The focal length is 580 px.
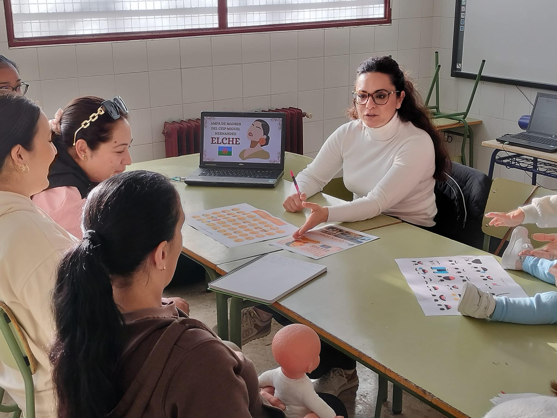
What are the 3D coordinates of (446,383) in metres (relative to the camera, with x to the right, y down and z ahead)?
(0.36, 0.38, 1.26)

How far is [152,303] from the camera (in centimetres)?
112

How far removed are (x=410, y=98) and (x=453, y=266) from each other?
3.35 feet

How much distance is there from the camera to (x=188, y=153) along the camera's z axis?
4262mm

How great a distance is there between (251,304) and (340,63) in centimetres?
344

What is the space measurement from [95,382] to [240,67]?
12.3 feet

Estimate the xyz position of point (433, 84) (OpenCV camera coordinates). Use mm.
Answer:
(1322, -1060, 4973)

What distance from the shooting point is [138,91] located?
4.05 m

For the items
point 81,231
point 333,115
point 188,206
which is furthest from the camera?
point 333,115

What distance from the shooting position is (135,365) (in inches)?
39.4

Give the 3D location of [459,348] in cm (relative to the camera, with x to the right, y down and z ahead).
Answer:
(43, 33, 140)

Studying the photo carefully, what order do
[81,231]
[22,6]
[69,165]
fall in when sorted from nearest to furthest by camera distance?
[81,231]
[69,165]
[22,6]

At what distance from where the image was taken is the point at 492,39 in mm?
4934

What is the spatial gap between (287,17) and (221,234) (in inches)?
118

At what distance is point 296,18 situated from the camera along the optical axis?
4.72 metres

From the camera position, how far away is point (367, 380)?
2.55m

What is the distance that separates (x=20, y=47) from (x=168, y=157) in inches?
47.6

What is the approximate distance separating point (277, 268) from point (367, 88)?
1.09 m

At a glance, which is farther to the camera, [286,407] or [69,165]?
[69,165]

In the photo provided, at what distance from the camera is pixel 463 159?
16.7ft

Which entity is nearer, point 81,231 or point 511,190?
point 81,231

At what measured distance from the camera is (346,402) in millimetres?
2385

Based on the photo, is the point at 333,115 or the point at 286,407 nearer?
the point at 286,407
